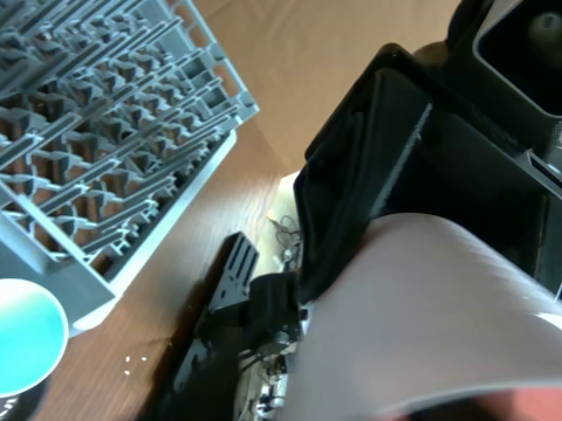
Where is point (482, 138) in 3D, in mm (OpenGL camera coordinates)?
(72, 26, -129)

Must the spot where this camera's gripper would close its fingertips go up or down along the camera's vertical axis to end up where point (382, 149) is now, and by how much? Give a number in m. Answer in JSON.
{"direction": "up", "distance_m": 0.052}

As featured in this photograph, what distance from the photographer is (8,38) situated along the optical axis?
44.3 cm

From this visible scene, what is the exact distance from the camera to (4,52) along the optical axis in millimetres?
433

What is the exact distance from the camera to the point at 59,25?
503mm

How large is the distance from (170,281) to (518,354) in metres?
0.52

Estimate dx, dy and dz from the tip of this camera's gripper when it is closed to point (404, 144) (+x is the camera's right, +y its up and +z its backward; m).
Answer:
(0.029, 0.054, -0.019)

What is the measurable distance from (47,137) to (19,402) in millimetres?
241

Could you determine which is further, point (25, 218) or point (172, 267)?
point (172, 267)

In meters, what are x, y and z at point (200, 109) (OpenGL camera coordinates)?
(-0.143, 0.184, -0.708)

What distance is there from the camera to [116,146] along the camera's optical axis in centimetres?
51.1

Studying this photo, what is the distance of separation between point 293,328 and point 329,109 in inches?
23.15

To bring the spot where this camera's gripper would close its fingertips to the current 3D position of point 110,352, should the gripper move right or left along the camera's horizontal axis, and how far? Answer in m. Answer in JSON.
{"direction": "left", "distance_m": 0.189}

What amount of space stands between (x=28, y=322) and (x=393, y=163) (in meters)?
0.31

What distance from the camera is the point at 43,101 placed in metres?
0.46

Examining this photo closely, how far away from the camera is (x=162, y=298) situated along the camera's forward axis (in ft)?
1.67

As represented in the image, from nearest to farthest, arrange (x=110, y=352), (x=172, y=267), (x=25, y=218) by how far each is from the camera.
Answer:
(x=25, y=218) → (x=110, y=352) → (x=172, y=267)

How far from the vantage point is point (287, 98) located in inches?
35.23

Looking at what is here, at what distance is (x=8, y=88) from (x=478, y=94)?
45.7cm

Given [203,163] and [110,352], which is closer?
[110,352]

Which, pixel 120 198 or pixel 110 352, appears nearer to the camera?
pixel 110 352

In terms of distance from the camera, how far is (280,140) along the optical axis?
963mm

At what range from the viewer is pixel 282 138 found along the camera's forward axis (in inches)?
37.66

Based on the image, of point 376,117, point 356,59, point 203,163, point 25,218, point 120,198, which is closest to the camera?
point 376,117

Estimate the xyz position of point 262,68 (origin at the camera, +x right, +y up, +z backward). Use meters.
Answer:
(-0.039, 0.321, -0.866)

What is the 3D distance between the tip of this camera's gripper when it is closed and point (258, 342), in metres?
0.38

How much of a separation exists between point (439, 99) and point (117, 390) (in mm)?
430
